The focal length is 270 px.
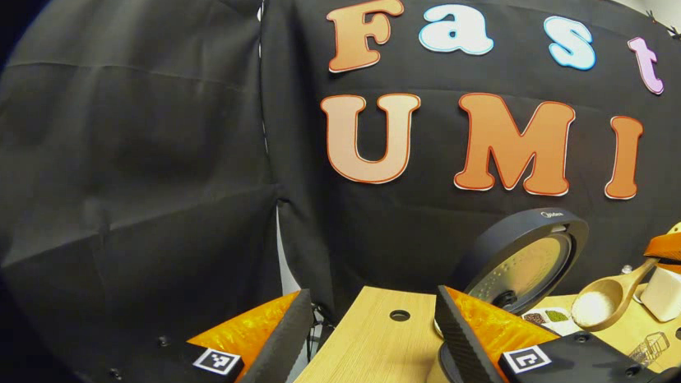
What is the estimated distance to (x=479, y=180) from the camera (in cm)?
66.2

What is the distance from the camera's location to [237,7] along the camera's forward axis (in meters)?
0.673

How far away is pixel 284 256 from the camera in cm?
102.1

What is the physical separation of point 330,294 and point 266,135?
78.2 centimetres

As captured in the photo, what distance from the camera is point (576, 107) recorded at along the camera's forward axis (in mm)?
498

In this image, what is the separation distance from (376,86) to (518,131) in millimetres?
447

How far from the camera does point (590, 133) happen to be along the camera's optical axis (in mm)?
494

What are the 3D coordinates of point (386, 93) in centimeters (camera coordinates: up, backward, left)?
(33.3, -72.3, -13.1)

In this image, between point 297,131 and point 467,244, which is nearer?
point 467,244

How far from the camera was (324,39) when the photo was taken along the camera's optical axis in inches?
29.98

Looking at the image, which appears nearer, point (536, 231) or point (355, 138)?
point (536, 231)

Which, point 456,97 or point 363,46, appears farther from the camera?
point 363,46

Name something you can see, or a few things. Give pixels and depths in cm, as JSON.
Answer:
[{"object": "round dark-lidded rice cooker", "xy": [525, 268], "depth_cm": 28.5}]

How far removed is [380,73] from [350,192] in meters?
0.442

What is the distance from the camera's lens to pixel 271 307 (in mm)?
123

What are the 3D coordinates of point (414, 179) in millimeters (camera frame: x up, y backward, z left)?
(39, -744, -217)

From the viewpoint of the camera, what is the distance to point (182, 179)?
596 mm

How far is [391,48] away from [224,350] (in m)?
0.858
